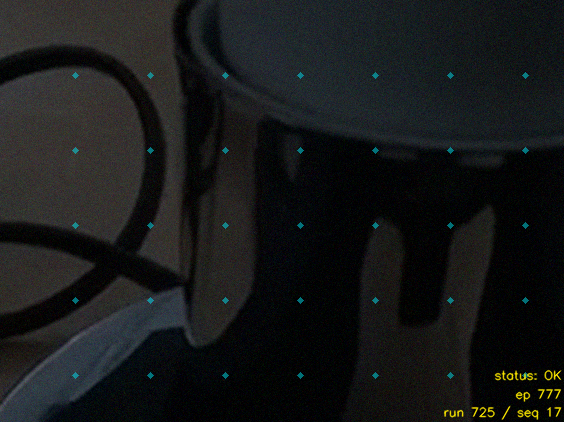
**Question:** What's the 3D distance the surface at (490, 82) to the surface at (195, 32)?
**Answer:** 2.5cm.

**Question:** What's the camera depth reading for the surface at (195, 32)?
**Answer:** 7.7cm.

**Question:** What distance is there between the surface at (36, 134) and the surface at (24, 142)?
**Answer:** 0.5cm.

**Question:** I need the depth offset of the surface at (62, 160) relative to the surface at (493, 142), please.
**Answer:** 14.2cm.

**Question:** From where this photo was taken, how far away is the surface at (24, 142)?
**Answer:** 21.5cm.

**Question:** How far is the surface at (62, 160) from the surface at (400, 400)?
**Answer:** 14.7cm.

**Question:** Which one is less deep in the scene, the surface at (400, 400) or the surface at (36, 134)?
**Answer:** The surface at (400, 400).

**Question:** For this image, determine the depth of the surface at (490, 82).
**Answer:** 6.6cm.

